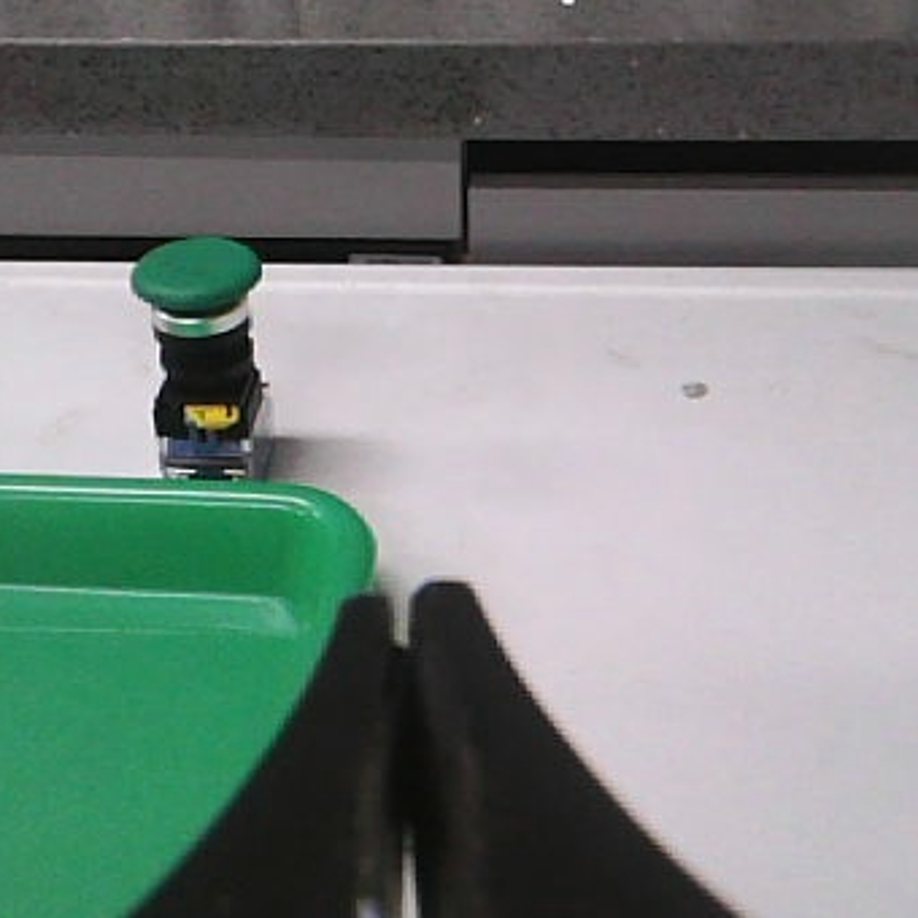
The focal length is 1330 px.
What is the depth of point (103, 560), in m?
0.38
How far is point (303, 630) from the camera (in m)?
0.37
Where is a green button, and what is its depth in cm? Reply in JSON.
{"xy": [195, 276], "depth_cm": 38.6}
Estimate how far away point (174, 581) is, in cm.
38.1
